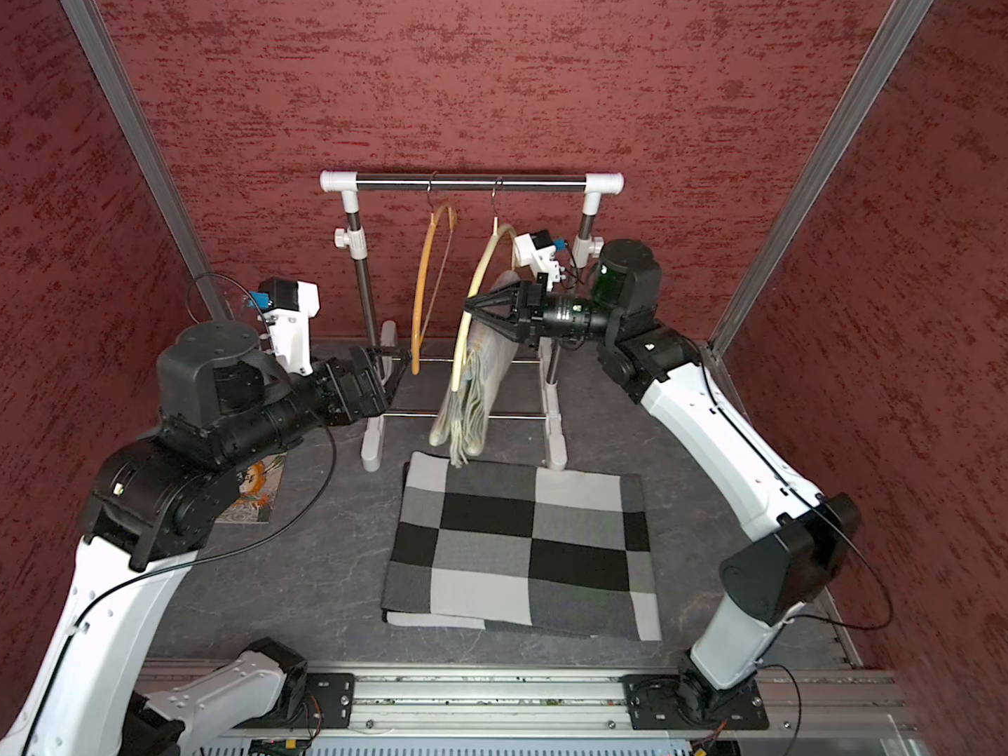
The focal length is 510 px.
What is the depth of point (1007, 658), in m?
0.62
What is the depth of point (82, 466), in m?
0.76
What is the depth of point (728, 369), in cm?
125.3
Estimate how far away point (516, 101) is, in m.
0.84
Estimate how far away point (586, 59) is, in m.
0.79
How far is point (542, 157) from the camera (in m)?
0.91
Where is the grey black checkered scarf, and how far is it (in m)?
(562, 550), 0.898 m
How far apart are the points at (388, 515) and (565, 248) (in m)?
0.58
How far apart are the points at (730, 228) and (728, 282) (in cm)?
14.2
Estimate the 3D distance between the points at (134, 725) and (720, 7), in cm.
112.1
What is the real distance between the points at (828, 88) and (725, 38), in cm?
21.2
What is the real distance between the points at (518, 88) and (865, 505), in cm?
88.8
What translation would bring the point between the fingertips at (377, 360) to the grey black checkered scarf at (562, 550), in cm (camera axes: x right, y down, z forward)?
27.6, 31.9, 33.8
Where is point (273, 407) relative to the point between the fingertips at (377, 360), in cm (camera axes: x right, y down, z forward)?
-7.0, 4.8, -12.4
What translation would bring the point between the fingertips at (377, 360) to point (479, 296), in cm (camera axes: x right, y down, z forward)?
11.8, -8.8, 9.5
